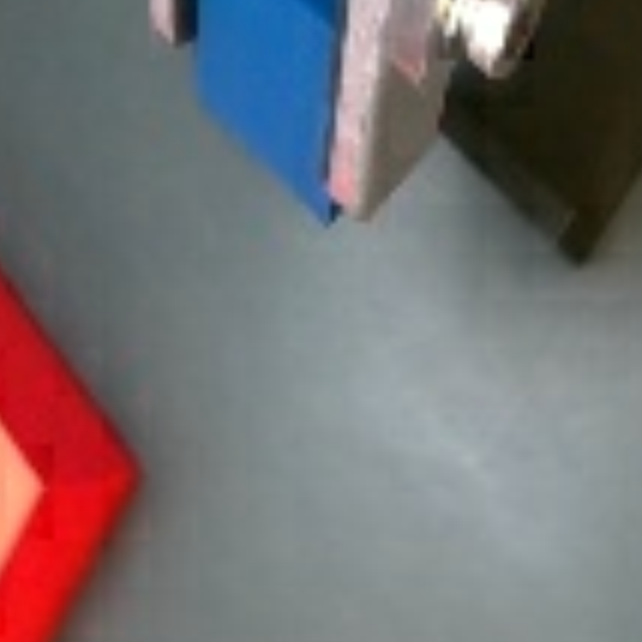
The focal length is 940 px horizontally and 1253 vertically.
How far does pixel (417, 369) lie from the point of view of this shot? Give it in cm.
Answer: approximately 26.9 cm
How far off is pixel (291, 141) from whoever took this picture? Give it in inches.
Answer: approximately 5.9 in
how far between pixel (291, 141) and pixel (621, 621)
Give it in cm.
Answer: approximately 15.0 cm
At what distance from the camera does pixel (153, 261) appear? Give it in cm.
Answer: approximately 30.0 cm
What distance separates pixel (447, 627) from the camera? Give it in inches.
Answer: approximately 10.4 in
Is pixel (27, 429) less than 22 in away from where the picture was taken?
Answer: yes
